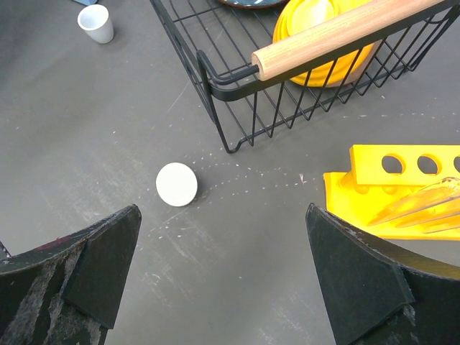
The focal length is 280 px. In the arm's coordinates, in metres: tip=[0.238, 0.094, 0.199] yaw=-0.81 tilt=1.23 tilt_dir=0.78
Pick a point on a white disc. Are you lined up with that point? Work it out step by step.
White disc: at (176, 180)
Going straight down, the gripper lands at: (230, 250)
Error right in the image ~ -0.065 m
Error up in the image ~ 0.080 m
Image right, in the arm's axes = (cos(yaw), sin(yaw)) = (cos(-0.81), sin(-0.81)) = (0.689, -0.724)
Image up, in the arm's axes = (-sin(yaw), cos(yaw)) = (0.724, 0.689)
Move = error right * image right + error up * image up = -0.065 * (0.689, -0.724) + 0.080 * (0.724, 0.689) = (0.013, 0.102) m
Target = tip + move = (0.238, 0.094) + (0.013, 0.102) = (0.251, 0.196) m
Distance to move = sqrt(0.013**2 + 0.102**2) = 0.103 m
Lined up (within 0.02 m)? 0.103 >= 0.02, so no
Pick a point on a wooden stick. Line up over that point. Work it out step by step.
Wooden stick: at (290, 53)
Going straight down, the gripper lands at: (230, 250)
Error right in the image ~ 0.039 m
Error up in the image ~ 0.095 m
Image right, in the arm's axes = (cos(yaw), sin(yaw)) = (cos(-0.81), sin(-0.81)) = (0.689, -0.724)
Image up, in the arm's axes = (-sin(yaw), cos(yaw)) = (0.724, 0.689)
Move = error right * image right + error up * image up = 0.039 * (0.689, -0.724) + 0.095 * (0.724, 0.689) = (0.096, 0.037) m
Target = tip + move = (0.238, 0.094) + (0.096, 0.037) = (0.334, 0.131) m
Distance to move = sqrt(0.096**2 + 0.037**2) = 0.103 m
Already lined up (within 0.02 m)? 0.103 >= 0.02, so no
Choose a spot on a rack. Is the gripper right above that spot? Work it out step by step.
Rack: at (216, 37)
Going straight down, the gripper lands at: (230, 250)
Error right in the image ~ -0.022 m
Error up in the image ~ 0.305 m
Image right, in the arm's axes = (cos(yaw), sin(yaw)) = (cos(-0.81), sin(-0.81)) = (0.689, -0.724)
Image up, in the arm's axes = (-sin(yaw), cos(yaw)) = (0.724, 0.689)
Move = error right * image right + error up * image up = -0.022 * (0.689, -0.724) + 0.305 * (0.724, 0.689) = (0.206, 0.226) m
Target = tip + move = (0.238, 0.094) + (0.206, 0.226) = (0.444, 0.320) m
Distance to move = sqrt(0.206**2 + 0.226**2) = 0.306 m
Lined up (within 0.02 m)? 0.306 >= 0.02, so no
